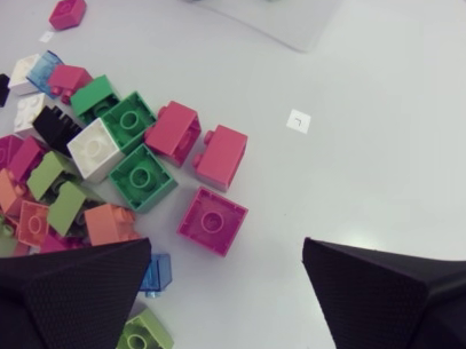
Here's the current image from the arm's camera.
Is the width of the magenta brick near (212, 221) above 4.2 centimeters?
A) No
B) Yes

A) No

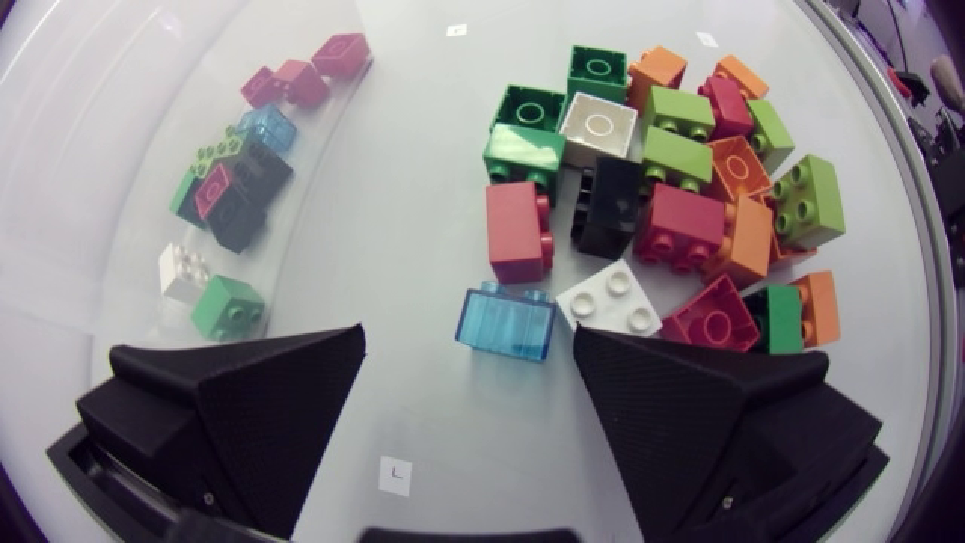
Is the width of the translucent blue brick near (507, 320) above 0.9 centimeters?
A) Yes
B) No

A) Yes

